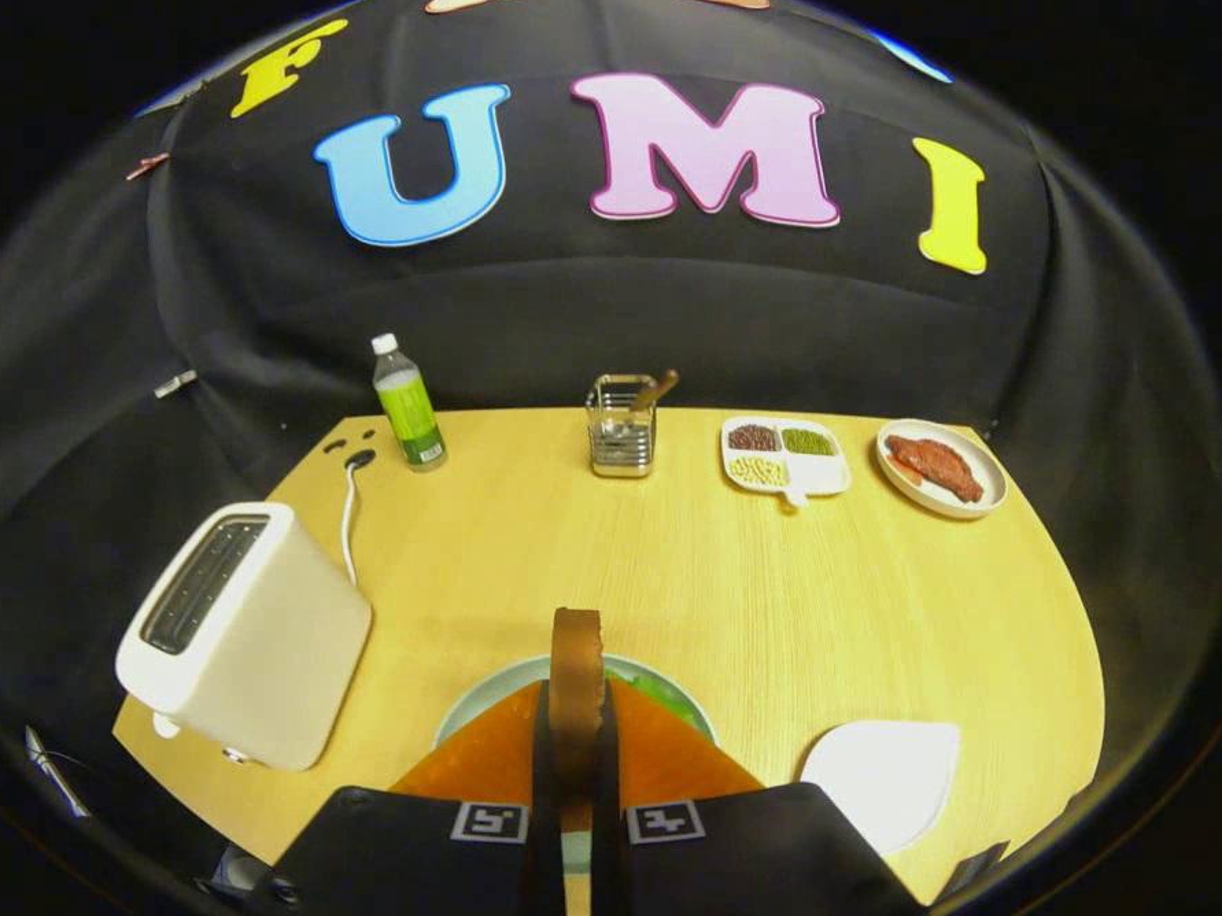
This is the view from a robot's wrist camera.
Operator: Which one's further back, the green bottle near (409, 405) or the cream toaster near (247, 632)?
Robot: The green bottle.
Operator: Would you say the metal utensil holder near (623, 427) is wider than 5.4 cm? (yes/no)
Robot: Yes.
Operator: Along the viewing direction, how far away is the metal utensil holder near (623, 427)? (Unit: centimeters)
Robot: About 48.6 cm.
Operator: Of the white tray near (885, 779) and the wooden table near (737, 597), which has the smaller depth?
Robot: The white tray.
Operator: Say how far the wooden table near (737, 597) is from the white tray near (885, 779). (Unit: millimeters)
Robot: About 233 mm.
